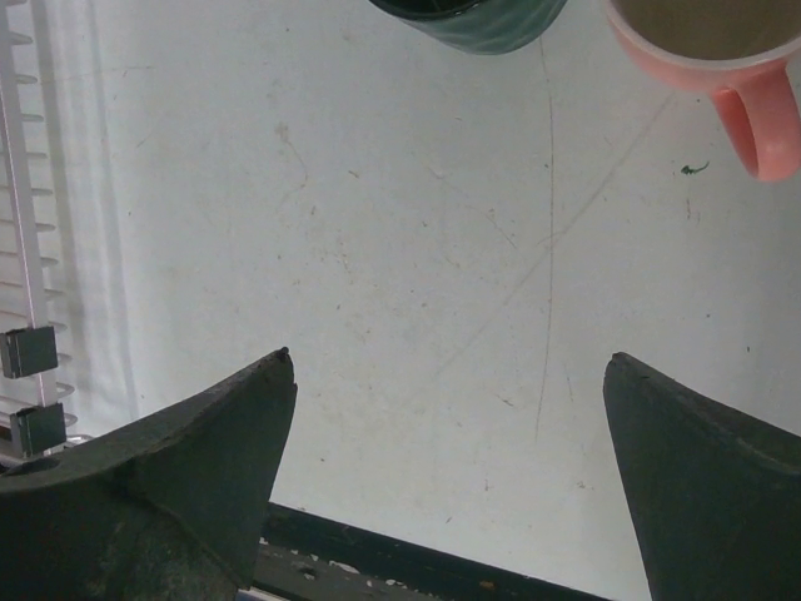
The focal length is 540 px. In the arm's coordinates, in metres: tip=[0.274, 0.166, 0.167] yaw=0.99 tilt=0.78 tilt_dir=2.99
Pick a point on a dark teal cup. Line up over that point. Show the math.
Dark teal cup: pixel (483, 25)
Going straight down, the gripper lands at: (559, 279)
Offset right in the picture: about -0.023 m
Offset up in the picture: about 0.113 m
Picture right, in the arm's axes = (cos(yaw), sin(yaw)) = (cos(0.99), sin(0.99)) = (0.549, 0.836)
Picture up, in the arm's axes = (-sin(yaw), cos(yaw)) = (-0.836, 0.549)
Move = offset right * picture right + offset up * picture up = -0.023 * (0.549, 0.836) + 0.113 * (-0.836, 0.549) = (-0.107, 0.043) m
Goal = tip + move = (0.274, 0.166) + (-0.107, 0.043) = (0.167, 0.209) m
Distance to move = sqrt((-0.107)^2 + 0.043^2) = 0.115 m
Lined up to begin with (within 0.02 m)? 0.115 >= 0.02, so no
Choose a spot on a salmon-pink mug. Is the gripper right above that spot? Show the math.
Salmon-pink mug: pixel (716, 46)
Going straight down, the gripper lands at: (559, 279)
Offset right in the picture: about 0.067 m
Offset up in the picture: about 0.112 m
Picture right, in the arm's axes = (cos(yaw), sin(yaw)) = (cos(0.99), sin(0.99)) = (0.549, 0.836)
Picture up, in the arm's axes = (-sin(yaw), cos(yaw)) = (-0.836, 0.549)
Move = offset right * picture right + offset up * picture up = 0.067 * (0.549, 0.836) + 0.112 * (-0.836, 0.549) = (-0.057, 0.118) m
Goal = tip + move = (0.274, 0.166) + (-0.057, 0.118) = (0.217, 0.284) m
Distance to move = sqrt((-0.057)^2 + 0.118^2) = 0.131 m
Lined up (within 0.02 m)? 0.131 >= 0.02, so no
